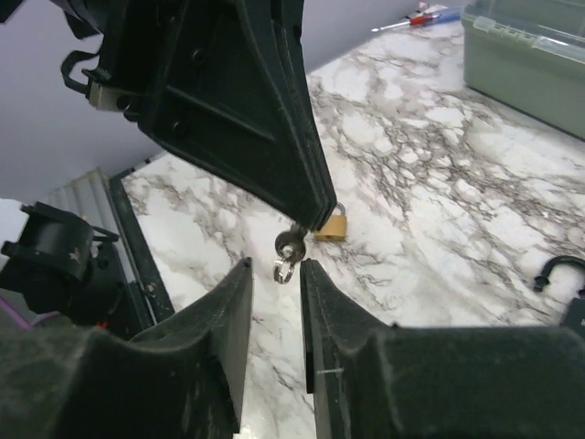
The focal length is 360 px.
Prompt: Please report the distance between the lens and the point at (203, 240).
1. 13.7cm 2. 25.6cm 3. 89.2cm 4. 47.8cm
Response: 4.

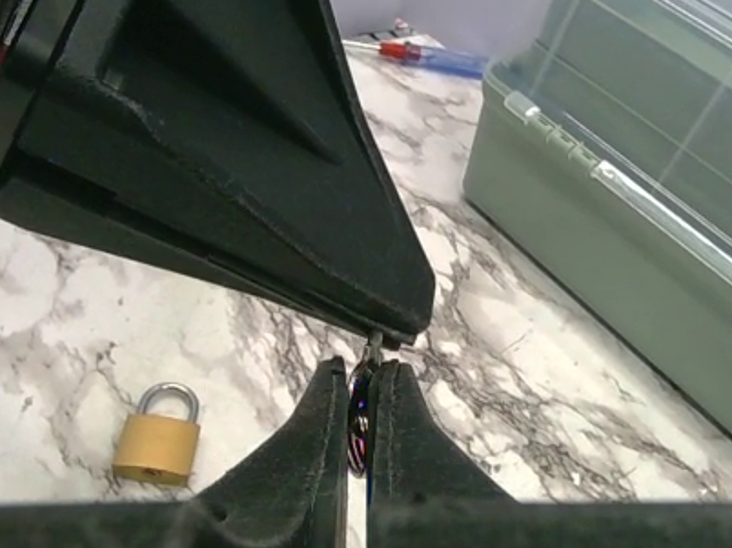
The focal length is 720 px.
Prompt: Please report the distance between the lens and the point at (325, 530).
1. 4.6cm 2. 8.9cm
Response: 2.

